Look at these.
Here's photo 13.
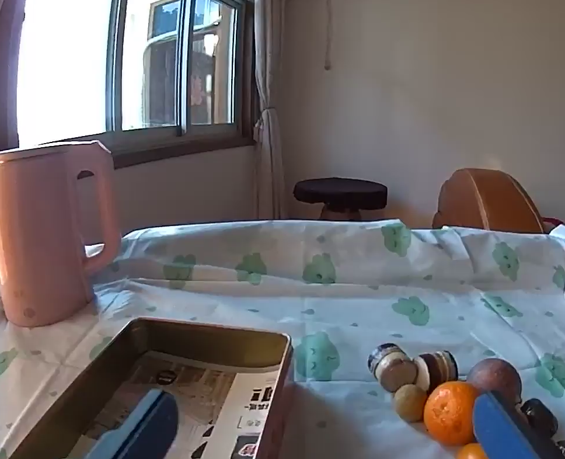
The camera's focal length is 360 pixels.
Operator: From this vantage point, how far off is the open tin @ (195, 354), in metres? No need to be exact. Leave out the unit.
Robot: 0.30
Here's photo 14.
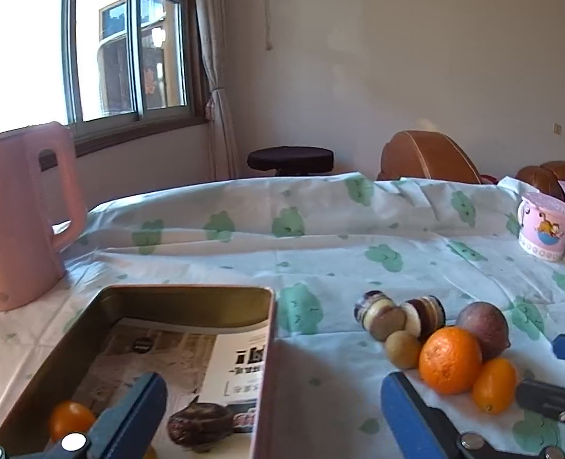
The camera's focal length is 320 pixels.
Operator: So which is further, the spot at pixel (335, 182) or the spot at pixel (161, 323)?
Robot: spot at pixel (335, 182)
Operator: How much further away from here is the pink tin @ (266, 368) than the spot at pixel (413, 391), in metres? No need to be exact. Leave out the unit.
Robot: 0.07
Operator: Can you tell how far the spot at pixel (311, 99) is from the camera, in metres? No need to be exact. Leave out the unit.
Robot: 2.39
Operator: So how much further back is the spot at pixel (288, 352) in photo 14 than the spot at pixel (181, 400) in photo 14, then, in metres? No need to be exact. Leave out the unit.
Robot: 0.04
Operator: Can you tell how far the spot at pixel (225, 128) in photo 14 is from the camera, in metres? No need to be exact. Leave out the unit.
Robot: 2.30
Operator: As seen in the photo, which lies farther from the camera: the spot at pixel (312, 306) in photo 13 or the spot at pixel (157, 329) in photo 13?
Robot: spot at pixel (312, 306) in photo 13
